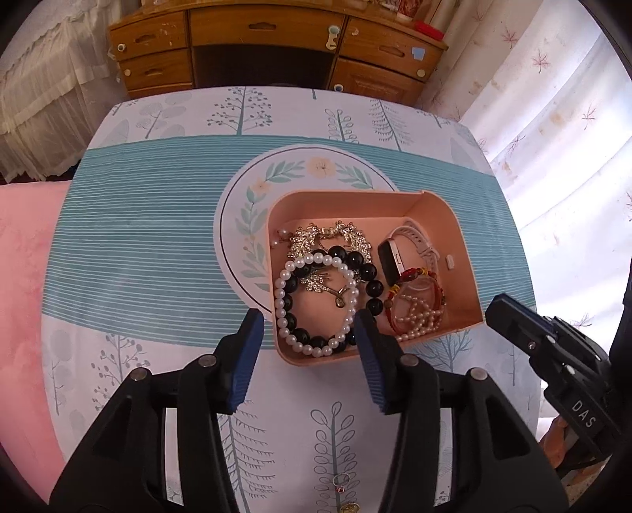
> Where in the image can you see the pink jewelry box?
(435, 205)
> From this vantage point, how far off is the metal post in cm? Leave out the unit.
not in view
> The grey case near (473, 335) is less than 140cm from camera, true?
not in the image
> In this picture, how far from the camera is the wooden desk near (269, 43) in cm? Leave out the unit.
60.2
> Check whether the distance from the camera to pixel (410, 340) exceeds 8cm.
yes
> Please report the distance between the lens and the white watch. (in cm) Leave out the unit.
25.1
